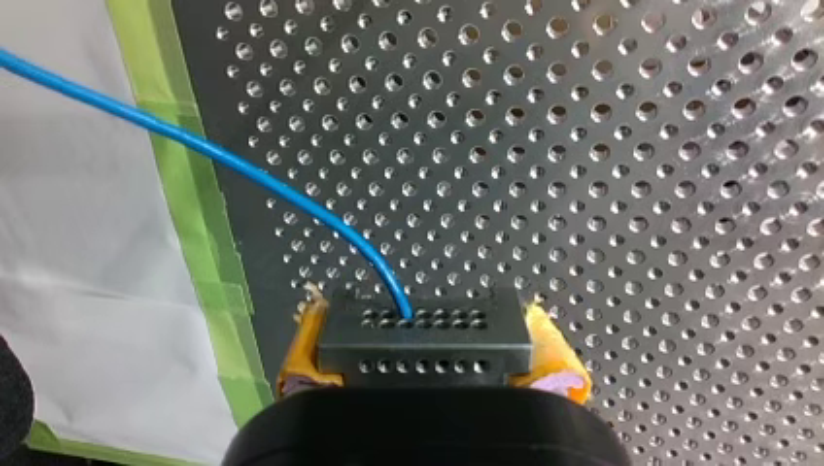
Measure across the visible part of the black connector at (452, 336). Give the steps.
True size ≈ 4.1 cm
Endpoints: (319, 336), (527, 336)
Size in the image = 527 − 319 = 208 px
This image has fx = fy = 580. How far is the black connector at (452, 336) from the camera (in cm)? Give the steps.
Depth = focal length × true size / size in the image = 580 × 4.1 / 208 = 11.4 cm
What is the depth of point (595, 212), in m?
0.31
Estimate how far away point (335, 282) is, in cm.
38.0
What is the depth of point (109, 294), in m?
0.46
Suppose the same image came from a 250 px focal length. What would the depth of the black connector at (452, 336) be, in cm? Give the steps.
Depth = focal length × true size / size in the image = 250 × 4.1 / 208 = 4.9 cm
